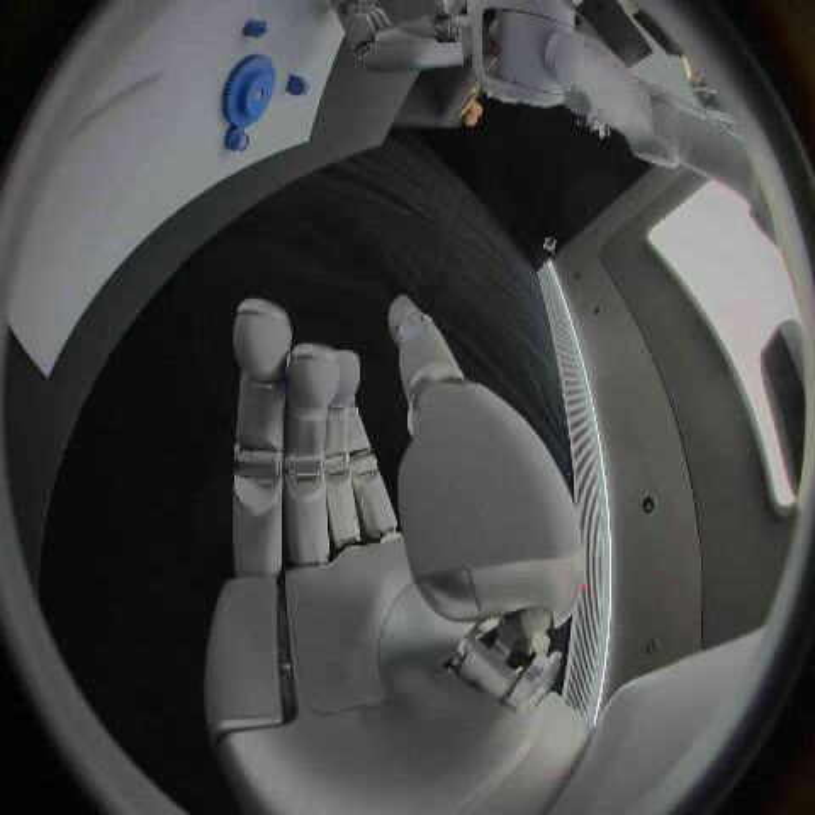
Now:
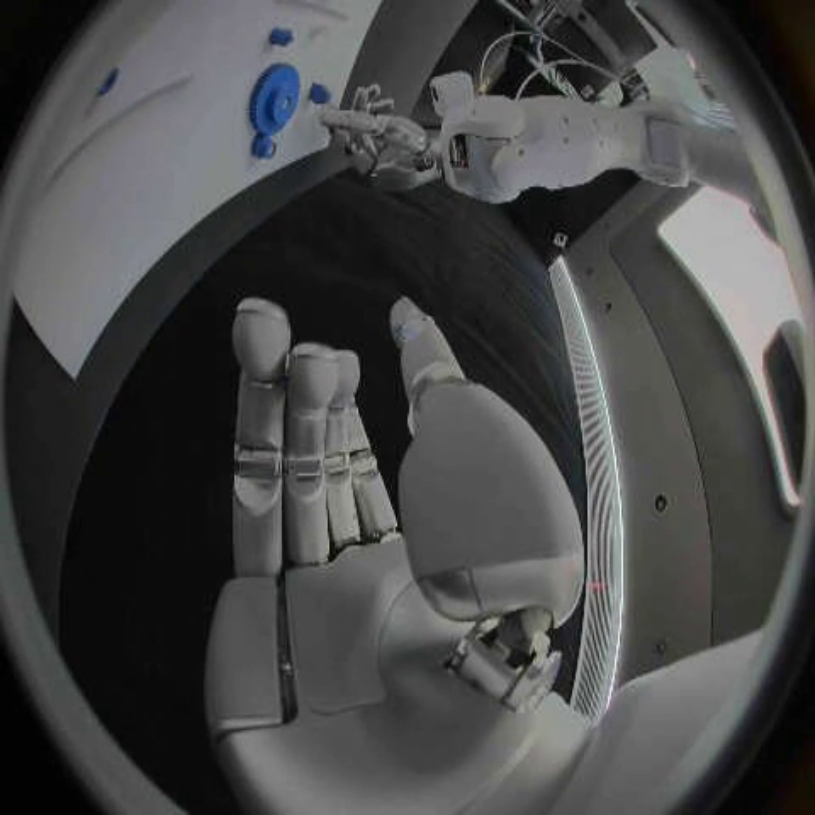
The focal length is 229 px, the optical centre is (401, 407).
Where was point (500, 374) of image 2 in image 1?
[487, 378]
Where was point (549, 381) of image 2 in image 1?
[537, 385]
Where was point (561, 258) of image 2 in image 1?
[550, 262]
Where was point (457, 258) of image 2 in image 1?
[445, 260]
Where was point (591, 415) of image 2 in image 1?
[579, 421]
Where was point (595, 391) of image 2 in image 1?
[582, 396]
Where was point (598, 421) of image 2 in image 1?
[586, 427]
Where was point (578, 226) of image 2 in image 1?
[567, 230]
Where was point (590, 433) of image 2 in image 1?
[577, 439]
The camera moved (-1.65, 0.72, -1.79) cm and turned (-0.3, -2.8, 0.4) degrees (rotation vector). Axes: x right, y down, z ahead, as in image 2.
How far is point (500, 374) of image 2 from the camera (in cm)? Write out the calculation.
Match in image 1: (487, 378)
Lens distortion: small
Without the rotation = (487, 378) rotated by (0.3, 2.8, -0.4) degrees = (500, 376)
Parallax in y = 376 - 374 = 2 px, too small to triangulate
Depth ≈ 114.0 cm
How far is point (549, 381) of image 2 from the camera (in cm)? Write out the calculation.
Match in image 1: (537, 385)
Lens distortion: too large to triangulate
Depth ≈ 142.0 cm
